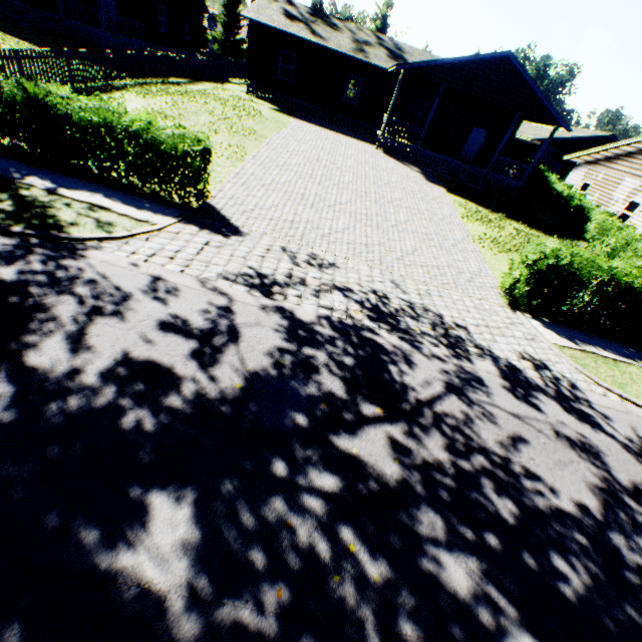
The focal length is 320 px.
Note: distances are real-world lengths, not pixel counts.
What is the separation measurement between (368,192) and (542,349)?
9.62 metres

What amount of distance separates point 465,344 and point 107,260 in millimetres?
7754

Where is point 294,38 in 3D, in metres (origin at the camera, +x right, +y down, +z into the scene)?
(-1.82, -19.31, 21.95)

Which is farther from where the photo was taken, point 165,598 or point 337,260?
point 337,260

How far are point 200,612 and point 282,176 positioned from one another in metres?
13.1

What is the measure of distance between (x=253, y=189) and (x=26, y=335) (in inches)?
335

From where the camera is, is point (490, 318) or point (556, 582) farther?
point (490, 318)

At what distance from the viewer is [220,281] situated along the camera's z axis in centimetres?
666

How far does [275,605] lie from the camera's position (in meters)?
2.93

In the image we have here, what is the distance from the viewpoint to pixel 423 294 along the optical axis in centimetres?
891

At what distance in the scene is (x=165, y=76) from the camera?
20.2 meters

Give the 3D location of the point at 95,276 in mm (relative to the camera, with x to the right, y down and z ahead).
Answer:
(-4004, -794, 5707)

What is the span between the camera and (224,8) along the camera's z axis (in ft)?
148

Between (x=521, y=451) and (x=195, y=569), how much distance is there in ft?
16.5

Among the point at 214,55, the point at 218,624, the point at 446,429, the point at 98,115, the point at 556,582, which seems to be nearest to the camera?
the point at 218,624

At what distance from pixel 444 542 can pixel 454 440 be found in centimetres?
160

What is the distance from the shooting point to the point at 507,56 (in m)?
17.9

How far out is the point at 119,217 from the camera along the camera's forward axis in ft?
24.3

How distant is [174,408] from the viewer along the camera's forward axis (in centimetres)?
414

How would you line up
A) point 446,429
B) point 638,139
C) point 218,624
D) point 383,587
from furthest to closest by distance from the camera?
1. point 638,139
2. point 446,429
3. point 383,587
4. point 218,624

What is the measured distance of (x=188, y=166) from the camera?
848 cm

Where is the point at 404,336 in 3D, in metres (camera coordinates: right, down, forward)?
(1.82, 0.34, 6.98)

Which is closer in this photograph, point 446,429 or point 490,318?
point 446,429
